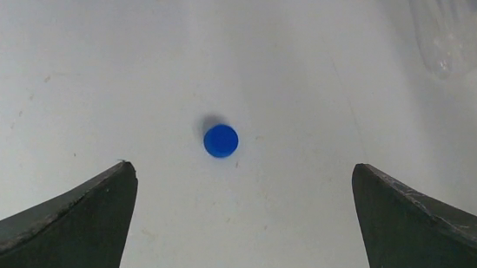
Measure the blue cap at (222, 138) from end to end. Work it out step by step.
Real span ≈ 3.0 cm
Opposite edges: (208, 153), (232, 129)
Apparent span = √((232 − 208)² + (153 − 129)²) = 34 px
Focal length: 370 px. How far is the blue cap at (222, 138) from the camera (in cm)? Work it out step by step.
Depth = focal length × real span ÷ apparent span = 370 × 3.0 ÷ 34 = 32.6 cm
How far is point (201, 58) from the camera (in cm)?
36.4
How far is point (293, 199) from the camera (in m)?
0.36
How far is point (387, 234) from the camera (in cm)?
11.3
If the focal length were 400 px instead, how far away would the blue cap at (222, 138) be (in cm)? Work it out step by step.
Depth = focal length × real span ÷ apparent span = 400 × 3.0 ÷ 34 = 35.3 cm
